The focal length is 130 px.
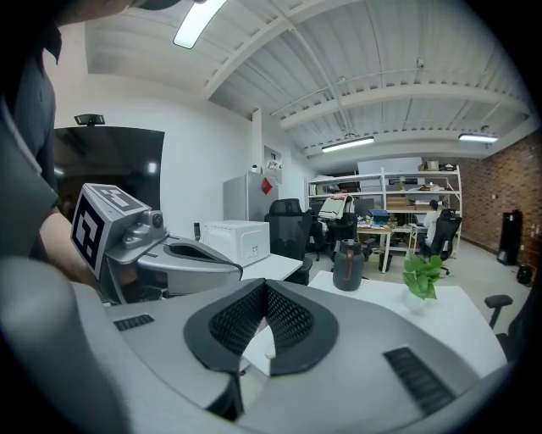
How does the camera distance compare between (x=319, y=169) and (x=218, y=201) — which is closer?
(x=218, y=201)

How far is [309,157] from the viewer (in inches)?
151.12

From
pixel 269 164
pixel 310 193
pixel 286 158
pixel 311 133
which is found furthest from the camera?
pixel 310 193

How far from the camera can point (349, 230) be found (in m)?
1.410

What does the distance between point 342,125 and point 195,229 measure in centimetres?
336.6

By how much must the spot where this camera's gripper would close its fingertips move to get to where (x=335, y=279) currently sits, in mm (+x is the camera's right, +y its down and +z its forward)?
(312, 239, 397)

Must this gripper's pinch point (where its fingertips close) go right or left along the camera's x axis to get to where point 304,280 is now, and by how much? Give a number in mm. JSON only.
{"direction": "right", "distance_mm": 285}

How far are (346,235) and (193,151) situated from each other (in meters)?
2.154

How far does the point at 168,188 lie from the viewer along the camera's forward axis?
3.727 feet

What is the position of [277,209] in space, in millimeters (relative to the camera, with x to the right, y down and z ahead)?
(92, -54, 1331)

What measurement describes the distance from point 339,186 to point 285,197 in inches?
125.43

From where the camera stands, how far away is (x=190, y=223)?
52.20 inches

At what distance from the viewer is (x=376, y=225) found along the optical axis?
1934 millimetres

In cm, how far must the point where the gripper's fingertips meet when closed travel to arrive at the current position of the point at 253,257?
71.8

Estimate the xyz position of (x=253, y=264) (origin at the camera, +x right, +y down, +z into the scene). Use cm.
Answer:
(-9.6, 32.1, 78.6)

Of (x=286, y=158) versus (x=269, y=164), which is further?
(x=286, y=158)

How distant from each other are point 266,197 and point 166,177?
3.727 ft

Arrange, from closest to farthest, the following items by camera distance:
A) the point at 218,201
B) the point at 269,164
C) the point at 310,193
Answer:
the point at 218,201 → the point at 269,164 → the point at 310,193

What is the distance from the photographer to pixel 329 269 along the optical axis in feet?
6.800

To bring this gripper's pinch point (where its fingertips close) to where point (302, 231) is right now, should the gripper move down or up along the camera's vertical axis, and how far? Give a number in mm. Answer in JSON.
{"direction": "down", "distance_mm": 104}

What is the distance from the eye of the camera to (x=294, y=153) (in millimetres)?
3064

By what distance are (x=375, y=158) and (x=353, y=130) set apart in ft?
3.829

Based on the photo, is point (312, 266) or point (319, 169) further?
point (319, 169)

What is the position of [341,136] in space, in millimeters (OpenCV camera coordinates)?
(1836, -1981, 2647)

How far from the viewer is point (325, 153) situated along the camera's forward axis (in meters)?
3.489

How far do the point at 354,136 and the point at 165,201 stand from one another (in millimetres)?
4031

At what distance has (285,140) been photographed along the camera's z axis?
240.9 centimetres
